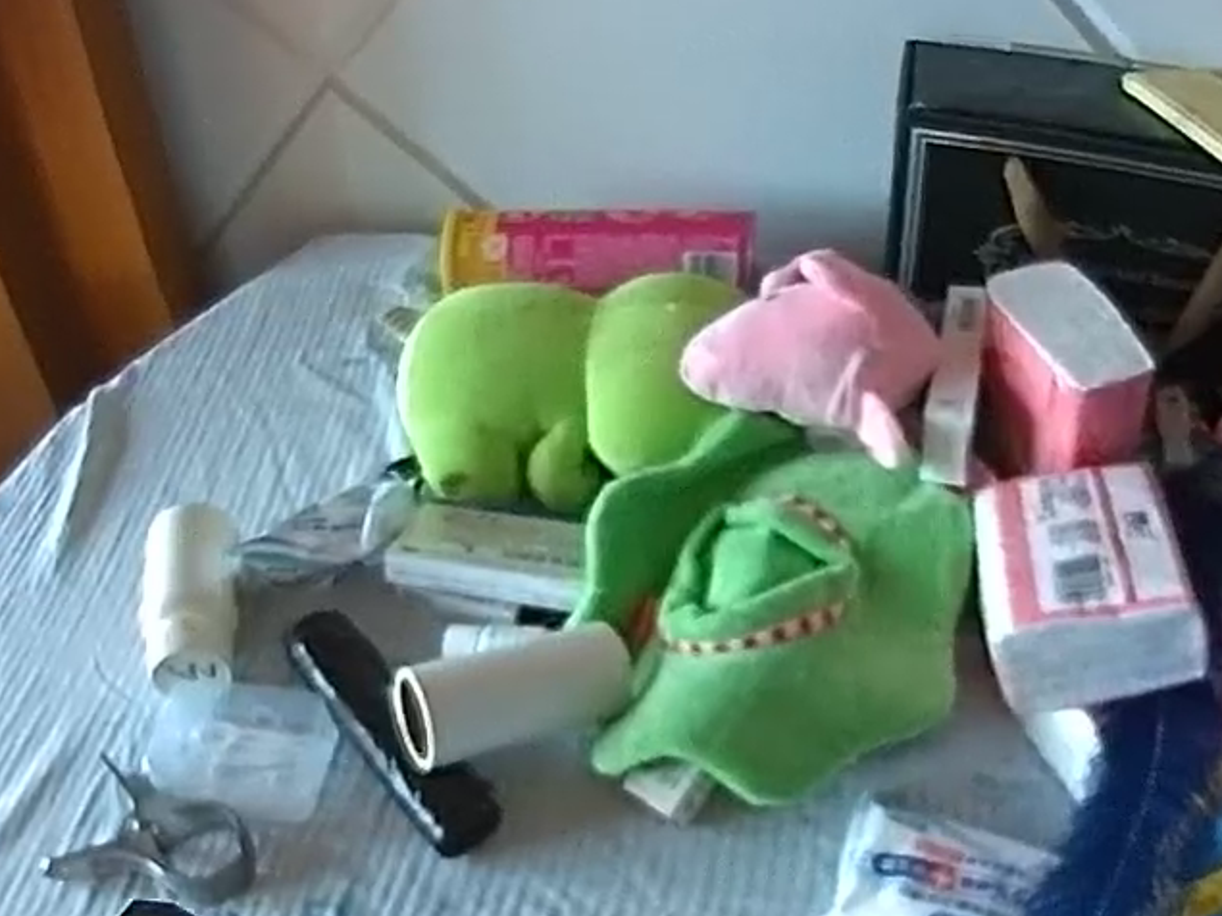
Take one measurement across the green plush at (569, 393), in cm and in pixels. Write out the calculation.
Physical span: about 12.4 cm
Endpoints: (564, 288), (575, 513)
Span in the image = sqrt((575 - 564)^2 + (513 - 288)^2) = 225 px
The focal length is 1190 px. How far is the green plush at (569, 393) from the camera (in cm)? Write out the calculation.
Distance = focal length * physical span / span in the image = 1190 * 12.4 / 225 = 65.6 cm
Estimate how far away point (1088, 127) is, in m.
0.617
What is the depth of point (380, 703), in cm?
54.9
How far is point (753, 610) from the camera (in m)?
0.529
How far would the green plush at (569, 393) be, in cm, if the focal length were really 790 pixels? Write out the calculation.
Distance = focal length * physical span / span in the image = 790 * 12.4 / 225 = 43.5 cm
